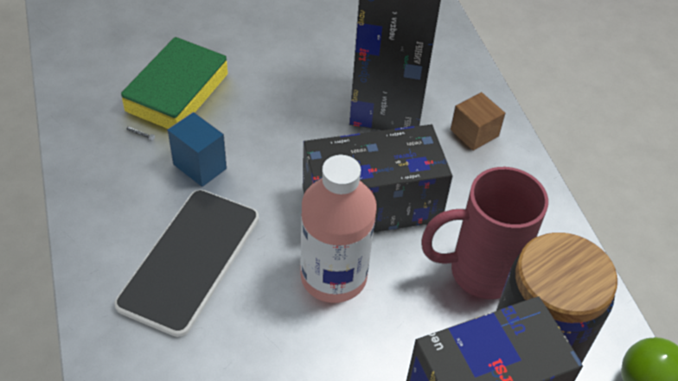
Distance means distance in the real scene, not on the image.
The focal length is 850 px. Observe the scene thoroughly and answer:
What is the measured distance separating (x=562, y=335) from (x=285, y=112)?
0.447 metres

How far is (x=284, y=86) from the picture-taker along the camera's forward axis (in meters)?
0.947

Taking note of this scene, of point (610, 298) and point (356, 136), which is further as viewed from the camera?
point (356, 136)

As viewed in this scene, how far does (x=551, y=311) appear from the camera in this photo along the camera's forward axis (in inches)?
23.89

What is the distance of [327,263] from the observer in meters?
0.726

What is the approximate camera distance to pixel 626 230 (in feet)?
6.028

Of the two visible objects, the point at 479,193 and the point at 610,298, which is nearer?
the point at 610,298

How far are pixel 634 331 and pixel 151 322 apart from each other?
0.431 m

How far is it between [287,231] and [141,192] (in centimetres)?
15.2

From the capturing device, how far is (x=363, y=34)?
81.4 centimetres

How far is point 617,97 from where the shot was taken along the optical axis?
2.102 meters

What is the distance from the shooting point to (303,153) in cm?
80.8

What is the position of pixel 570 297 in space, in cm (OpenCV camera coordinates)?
(16.6, 7.7, 60.9)

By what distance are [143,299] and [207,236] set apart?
0.281ft

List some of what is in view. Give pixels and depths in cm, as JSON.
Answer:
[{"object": "block", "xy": [197, 149], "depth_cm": 81.4}, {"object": "ball", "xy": [656, 371], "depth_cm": 68.4}, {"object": "mug", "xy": [488, 237], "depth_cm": 71.5}, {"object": "sponge", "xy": [175, 83], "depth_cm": 90.4}]

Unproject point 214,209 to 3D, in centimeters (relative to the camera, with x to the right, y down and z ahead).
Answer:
(-12.1, 1.8, 82.4)

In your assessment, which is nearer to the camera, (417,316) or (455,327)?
(455,327)

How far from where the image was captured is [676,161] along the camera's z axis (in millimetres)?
1972
